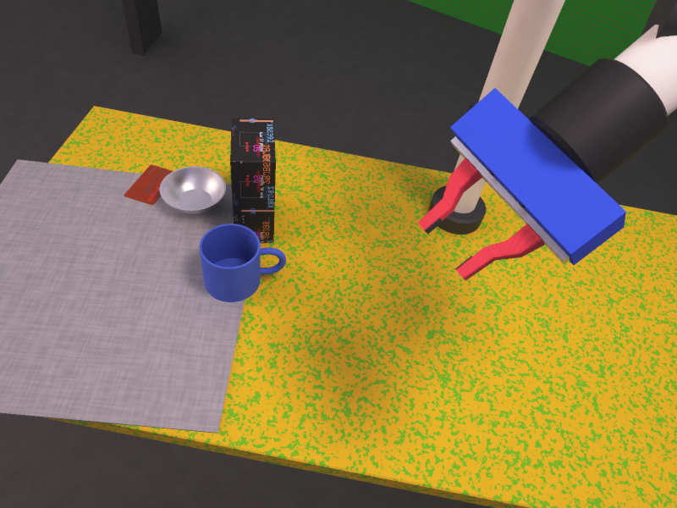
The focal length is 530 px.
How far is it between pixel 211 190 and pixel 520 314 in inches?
20.92

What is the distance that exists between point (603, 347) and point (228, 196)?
2.072ft

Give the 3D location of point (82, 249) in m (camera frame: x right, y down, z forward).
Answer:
(-0.381, -0.007, 0.794)

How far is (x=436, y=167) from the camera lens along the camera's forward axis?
232.0 centimetres

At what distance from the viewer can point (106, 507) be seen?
1323 mm

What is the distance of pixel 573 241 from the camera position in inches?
14.03

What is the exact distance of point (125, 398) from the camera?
0.66 metres

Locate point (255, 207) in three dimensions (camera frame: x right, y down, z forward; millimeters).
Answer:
(-120, -68, 777)

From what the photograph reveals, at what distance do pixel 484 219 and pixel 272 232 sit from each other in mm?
374

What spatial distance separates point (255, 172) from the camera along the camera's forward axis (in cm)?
72.6

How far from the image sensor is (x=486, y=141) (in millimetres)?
398

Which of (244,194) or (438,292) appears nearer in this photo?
(244,194)

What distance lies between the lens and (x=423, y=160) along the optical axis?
7.680 ft

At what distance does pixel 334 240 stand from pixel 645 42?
559mm

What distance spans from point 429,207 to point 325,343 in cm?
32.8

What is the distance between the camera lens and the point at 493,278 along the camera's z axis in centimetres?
84.9

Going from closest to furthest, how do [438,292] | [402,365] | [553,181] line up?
1. [553,181]
2. [402,365]
3. [438,292]

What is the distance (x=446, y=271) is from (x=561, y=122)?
49.9 cm

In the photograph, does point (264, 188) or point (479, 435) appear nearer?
point (479, 435)

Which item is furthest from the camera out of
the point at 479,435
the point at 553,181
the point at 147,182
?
the point at 147,182

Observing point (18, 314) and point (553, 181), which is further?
point (18, 314)

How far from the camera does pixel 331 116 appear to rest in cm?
247.6

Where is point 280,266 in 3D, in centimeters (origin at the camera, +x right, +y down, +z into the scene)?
(-8.4, 1.8, 77.0)
